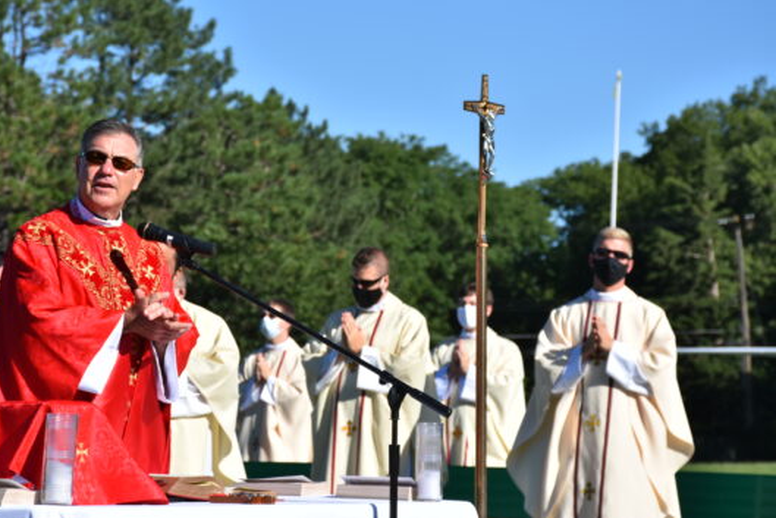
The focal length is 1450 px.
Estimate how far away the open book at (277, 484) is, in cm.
530.1
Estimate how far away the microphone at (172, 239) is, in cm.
476.6
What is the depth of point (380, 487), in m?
5.23
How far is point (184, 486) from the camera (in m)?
4.84
